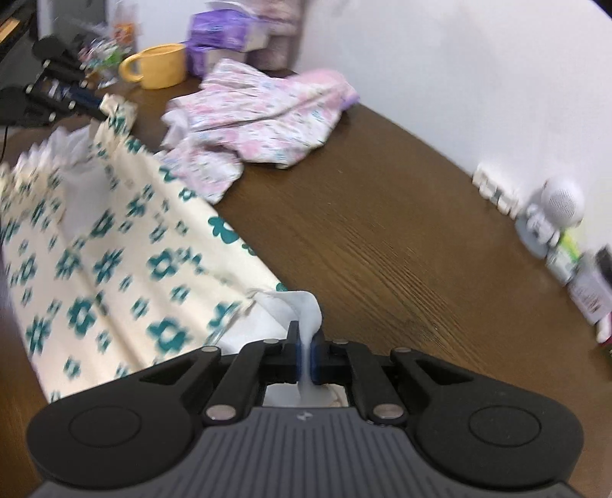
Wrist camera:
From where the picture was taken, the spot at [446, 354] is about 9.0 in away.
In this image, the depth of the spot at [365, 360] is roughly 3.3 in.
The depth of the spot at [518, 90] minus the depth of the spot at [362, 352] comes out to 8.6 in.
In this photo, of the spot at [252, 231] and the spot at [298, 484], the more distant one is the spot at [252, 231].
The 3D distance between the spot at [446, 354] and the spot at [298, 484] comes to 9.3 in.
Taking depth into account, the spot at [518, 90] and the spot at [252, 231] are 18.6 in apart.
Relative to the camera, the spot at [216, 27] sits at a depth of 15.3 in.
As the crow flies, the spot at [216, 27] to the spot at [365, 360] is 23.4 in.
